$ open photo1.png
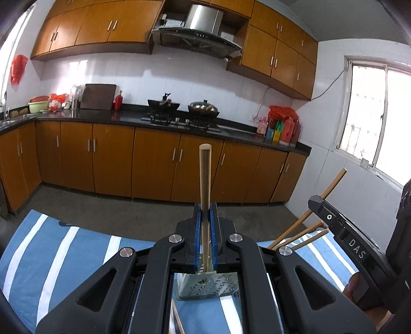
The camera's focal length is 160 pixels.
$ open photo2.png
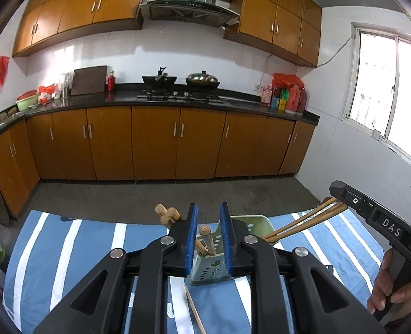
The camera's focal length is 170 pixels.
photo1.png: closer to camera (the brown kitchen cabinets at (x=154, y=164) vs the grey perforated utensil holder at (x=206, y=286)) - The grey perforated utensil holder
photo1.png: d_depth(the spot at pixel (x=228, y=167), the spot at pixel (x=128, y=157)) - 0.27 metres
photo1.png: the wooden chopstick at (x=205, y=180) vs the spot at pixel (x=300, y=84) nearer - The wooden chopstick at (x=205, y=180)
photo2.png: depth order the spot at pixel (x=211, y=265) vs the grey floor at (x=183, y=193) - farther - The grey floor at (x=183, y=193)
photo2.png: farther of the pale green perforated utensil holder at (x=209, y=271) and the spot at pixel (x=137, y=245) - The spot at pixel (x=137, y=245)
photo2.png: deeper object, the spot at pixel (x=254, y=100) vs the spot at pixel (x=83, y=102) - The spot at pixel (x=254, y=100)
